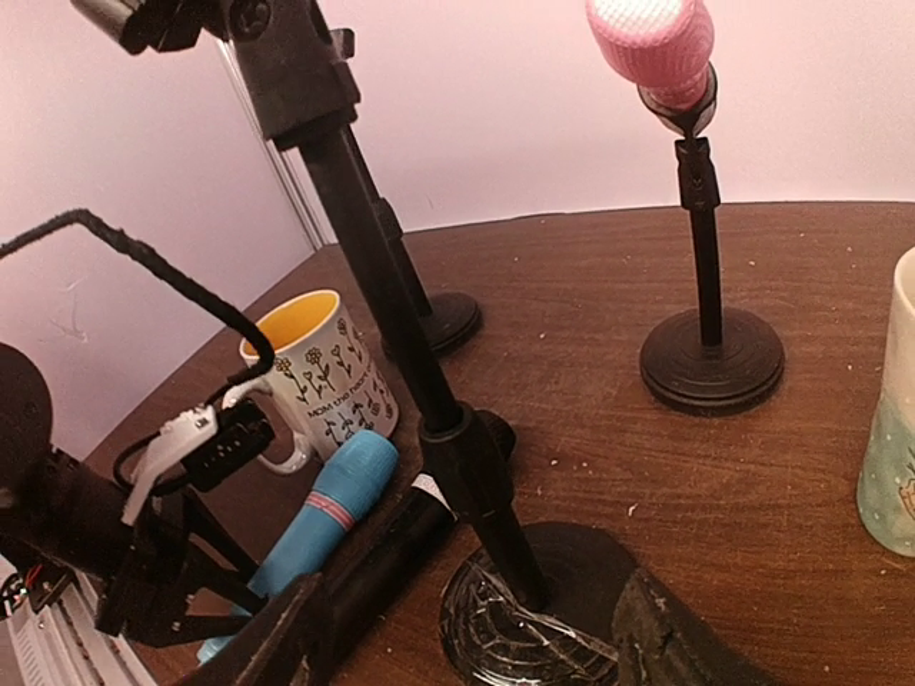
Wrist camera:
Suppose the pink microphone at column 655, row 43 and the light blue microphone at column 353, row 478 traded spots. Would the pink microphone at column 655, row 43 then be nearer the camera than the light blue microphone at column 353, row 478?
no
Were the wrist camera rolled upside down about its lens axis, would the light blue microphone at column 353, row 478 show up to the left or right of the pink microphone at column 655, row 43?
right
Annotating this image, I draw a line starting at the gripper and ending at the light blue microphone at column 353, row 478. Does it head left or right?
left
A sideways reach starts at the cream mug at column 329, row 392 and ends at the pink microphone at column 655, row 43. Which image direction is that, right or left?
right
